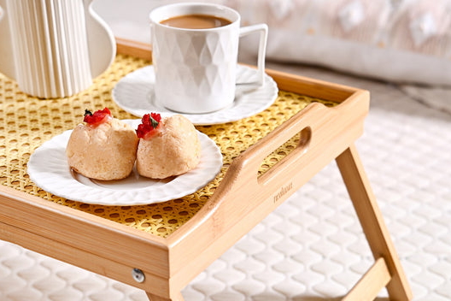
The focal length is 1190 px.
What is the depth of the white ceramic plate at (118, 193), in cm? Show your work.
Edge pixels: (27, 167), (221, 167)
True size ≈ 16.1 cm
Size in the image = 221 − 27 = 194 px
Depth = focal length × true size / size in the image = 1190 × 16.1 / 194 = 98.8 cm
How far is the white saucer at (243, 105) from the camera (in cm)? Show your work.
Edge pixels: (111, 95), (278, 95)
True size ≈ 15.5 cm
Size in the image = 278 − 111 = 167 px
Depth = focal length × true size / size in the image = 1190 × 15.5 / 167 = 110.4 cm
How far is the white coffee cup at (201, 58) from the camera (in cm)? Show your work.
Edge pixels: (152, 56), (265, 56)
True size ≈ 10.2 cm
Size in the image = 265 − 152 = 113 px
Depth = focal length × true size / size in the image = 1190 × 10.2 / 113 = 107.4 cm
